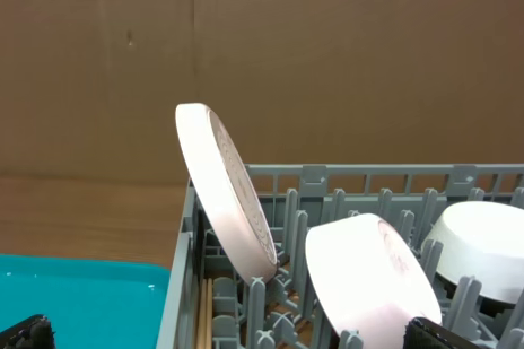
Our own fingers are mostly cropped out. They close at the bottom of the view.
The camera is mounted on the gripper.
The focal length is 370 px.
Q1. gap between jaw tips and the white dish near <216, 168> (mm)? No need to be exact.
A1. 176

